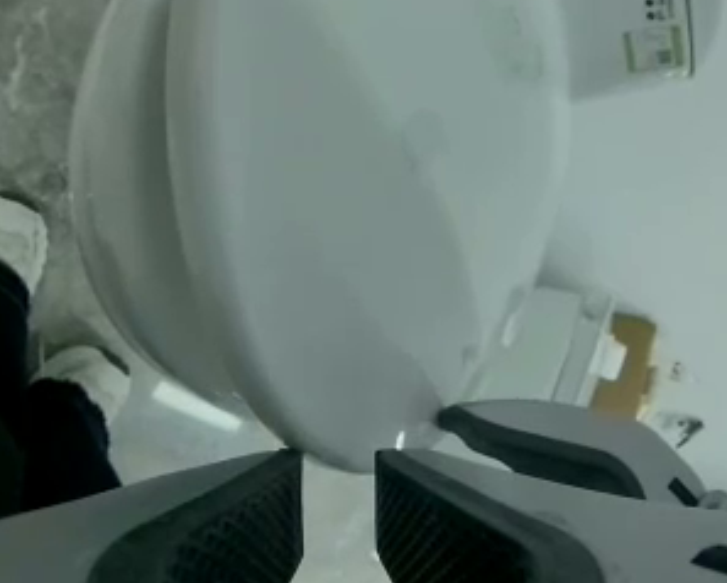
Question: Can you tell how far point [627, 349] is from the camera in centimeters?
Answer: 113 cm

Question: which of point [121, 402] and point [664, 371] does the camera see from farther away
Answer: point [664, 371]

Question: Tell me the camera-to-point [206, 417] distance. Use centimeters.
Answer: 60 cm

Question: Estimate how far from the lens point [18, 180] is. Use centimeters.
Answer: 33 cm

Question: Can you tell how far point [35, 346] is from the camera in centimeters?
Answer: 37 cm

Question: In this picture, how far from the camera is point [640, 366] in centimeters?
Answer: 109 cm

